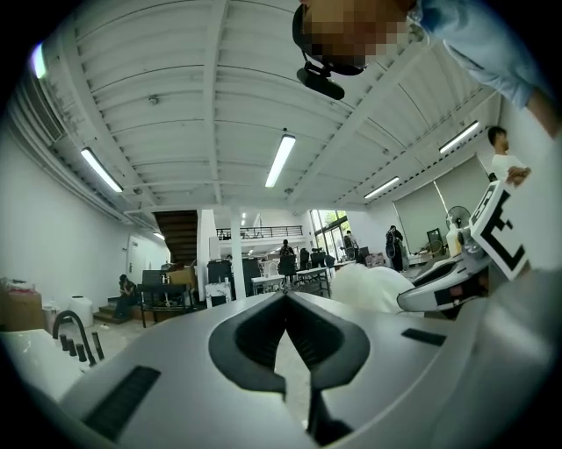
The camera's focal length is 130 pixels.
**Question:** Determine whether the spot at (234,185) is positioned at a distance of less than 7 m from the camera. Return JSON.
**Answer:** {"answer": true}

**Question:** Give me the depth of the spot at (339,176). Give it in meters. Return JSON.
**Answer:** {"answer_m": 3.12}

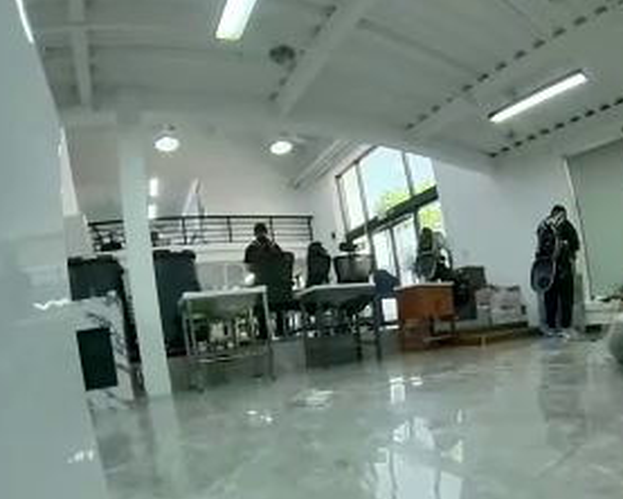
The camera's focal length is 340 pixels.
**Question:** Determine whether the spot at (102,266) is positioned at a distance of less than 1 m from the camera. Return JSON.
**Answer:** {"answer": false}

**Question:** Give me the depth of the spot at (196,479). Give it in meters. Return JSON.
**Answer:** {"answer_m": 0.69}

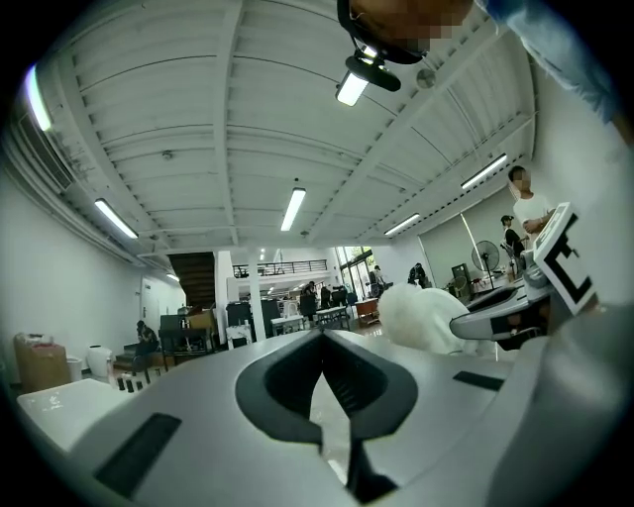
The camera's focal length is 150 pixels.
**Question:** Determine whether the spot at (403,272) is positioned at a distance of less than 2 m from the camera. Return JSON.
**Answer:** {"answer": false}

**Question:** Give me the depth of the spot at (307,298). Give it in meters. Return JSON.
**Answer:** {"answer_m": 4.19}

